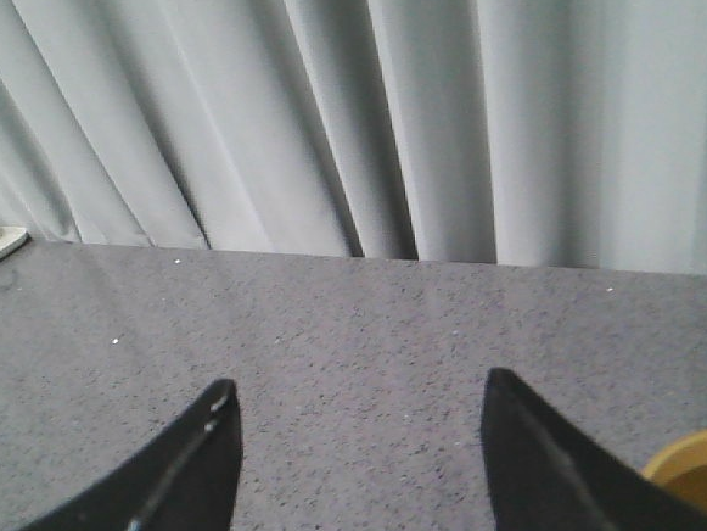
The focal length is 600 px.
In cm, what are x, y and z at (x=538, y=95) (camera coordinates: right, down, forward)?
(14.8, -13.6, 47.8)

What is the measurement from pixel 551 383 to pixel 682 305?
128 millimetres

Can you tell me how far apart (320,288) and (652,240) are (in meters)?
0.308

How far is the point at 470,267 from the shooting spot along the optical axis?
57.9cm

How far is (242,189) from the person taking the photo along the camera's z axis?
2.133 feet

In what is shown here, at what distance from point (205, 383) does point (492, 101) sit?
1.119 feet

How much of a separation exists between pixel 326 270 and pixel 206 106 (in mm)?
205

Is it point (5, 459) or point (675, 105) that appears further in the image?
point (5, 459)

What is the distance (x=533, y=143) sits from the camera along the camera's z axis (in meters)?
0.499

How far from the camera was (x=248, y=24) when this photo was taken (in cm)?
53.5

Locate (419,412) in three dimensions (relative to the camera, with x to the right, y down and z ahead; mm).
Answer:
(48, 107, 440)

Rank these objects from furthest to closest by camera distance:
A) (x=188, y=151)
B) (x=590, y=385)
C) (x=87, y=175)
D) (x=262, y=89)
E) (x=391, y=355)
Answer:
(x=87, y=175) > (x=188, y=151) > (x=262, y=89) > (x=391, y=355) > (x=590, y=385)

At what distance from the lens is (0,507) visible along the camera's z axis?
46.4 centimetres

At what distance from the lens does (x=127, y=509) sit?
71 millimetres

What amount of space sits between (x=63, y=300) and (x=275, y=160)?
331mm

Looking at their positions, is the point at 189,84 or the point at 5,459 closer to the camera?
the point at 5,459

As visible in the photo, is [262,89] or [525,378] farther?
[262,89]

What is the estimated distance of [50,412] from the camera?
550mm

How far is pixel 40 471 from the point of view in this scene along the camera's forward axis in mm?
486

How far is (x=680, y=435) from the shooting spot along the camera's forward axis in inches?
14.69

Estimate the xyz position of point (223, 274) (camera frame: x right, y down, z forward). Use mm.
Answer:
(-148, 10, 685)

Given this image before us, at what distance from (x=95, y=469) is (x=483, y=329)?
32.7 centimetres

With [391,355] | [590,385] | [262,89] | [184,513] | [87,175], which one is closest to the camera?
[184,513]
